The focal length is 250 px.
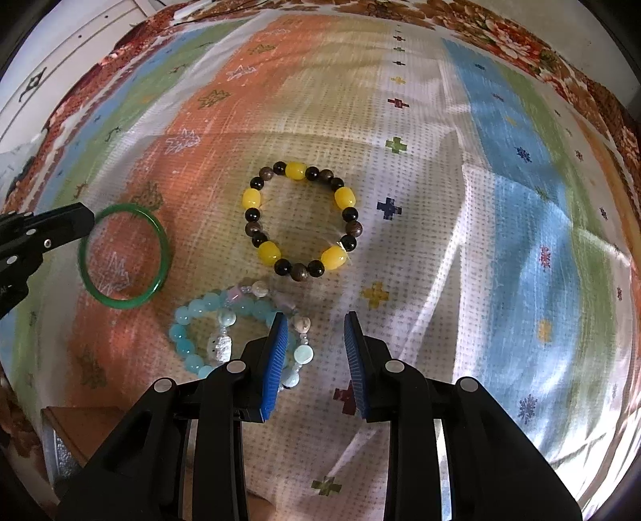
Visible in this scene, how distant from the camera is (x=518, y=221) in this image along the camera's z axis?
5.54 inches

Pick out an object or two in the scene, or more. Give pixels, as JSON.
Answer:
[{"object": "green bangle", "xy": [124, 257]}]

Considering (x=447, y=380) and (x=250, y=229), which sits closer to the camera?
(x=447, y=380)

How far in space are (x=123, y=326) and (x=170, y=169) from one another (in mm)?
133

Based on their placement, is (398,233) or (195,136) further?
(195,136)

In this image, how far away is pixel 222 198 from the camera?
159mm

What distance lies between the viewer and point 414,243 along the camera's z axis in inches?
5.51

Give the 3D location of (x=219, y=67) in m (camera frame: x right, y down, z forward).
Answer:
(-0.135, -0.263, 0.233)

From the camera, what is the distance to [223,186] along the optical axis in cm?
16.3

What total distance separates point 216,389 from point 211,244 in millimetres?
106

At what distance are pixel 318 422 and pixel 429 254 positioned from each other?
0.376 ft

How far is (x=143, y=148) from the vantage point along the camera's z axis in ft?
0.607

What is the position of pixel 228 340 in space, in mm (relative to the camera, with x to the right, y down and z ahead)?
(-50, 43, 124)

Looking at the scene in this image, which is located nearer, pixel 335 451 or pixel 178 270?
pixel 335 451

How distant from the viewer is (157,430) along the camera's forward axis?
0.149ft

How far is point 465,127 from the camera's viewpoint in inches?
6.89

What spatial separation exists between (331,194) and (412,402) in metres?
0.129

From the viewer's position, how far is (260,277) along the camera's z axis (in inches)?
5.54
